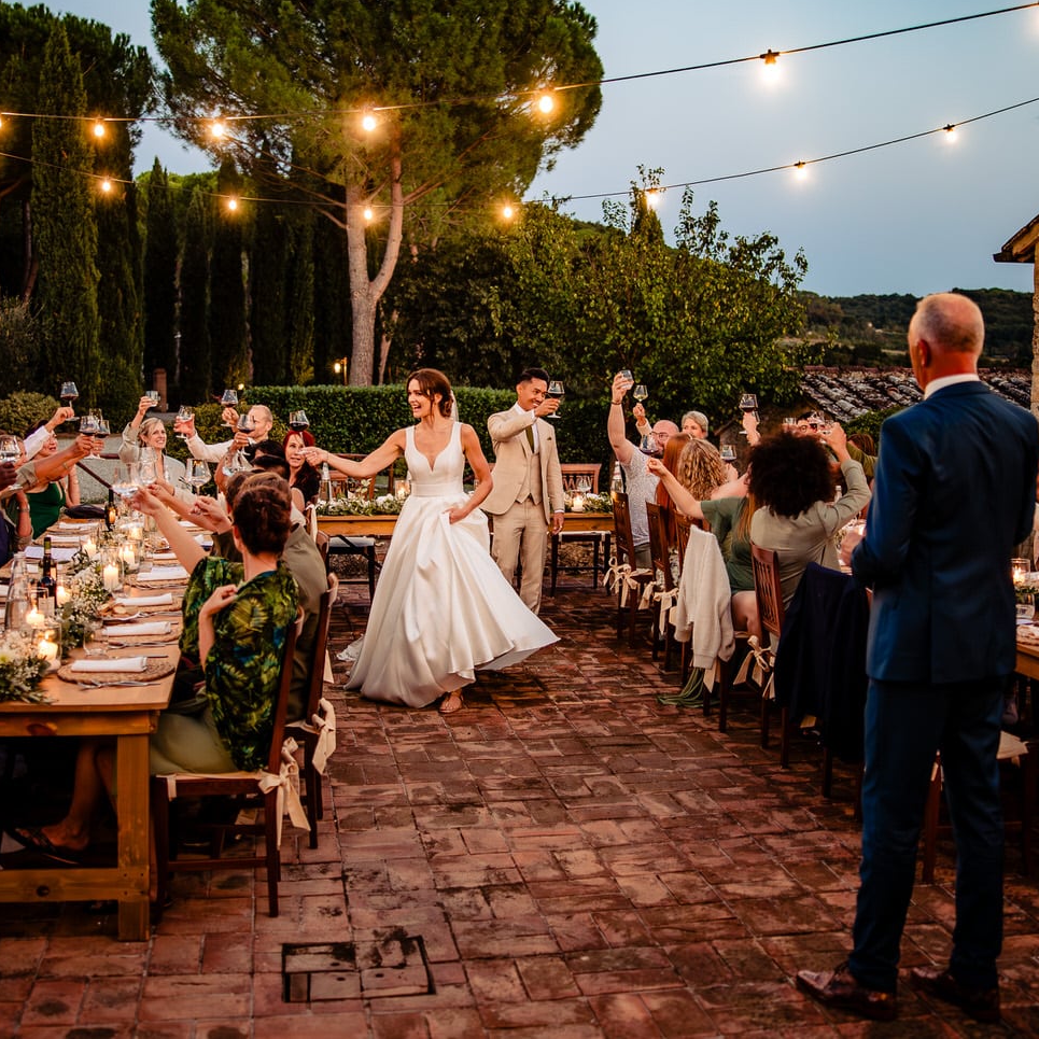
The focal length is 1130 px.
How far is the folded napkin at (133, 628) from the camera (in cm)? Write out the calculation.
Edges: (103, 630), (172, 628)
Actual size ≈ 24.9 cm
Size in pixels = √((172 − 103)² + (630 − 628)²) = 69 px
Depth = focal length × actual size / size in pixels = 1130 × 24.9 / 69 = 407.8 cm
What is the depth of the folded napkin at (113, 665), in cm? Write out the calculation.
Edges: (70, 664), (147, 663)
Actual size ≈ 24.0 cm
Size in pixels = √((147 − 70)² + (664 − 663)²) = 77 px
Depth = focal length × actual size / size in pixels = 1130 × 24.0 / 77 = 352.2 cm
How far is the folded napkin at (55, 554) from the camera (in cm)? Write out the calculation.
Edges: (22, 550), (76, 554)
Actual size ≈ 24.0 cm
Size in pixels = √((76 − 22)² + (554 − 550)²) = 54 px
Depth = focal length × actual size / size in pixels = 1130 × 24.0 / 54 = 502.2 cm
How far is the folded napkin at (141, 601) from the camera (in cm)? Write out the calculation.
Edges: (114, 603), (174, 599)
Actual size ≈ 24.4 cm
Size in pixels = √((174 − 114)² + (603 − 599)²) = 60 px
Depth = focal length × actual size / size in pixels = 1130 × 24.4 / 60 = 459.5 cm
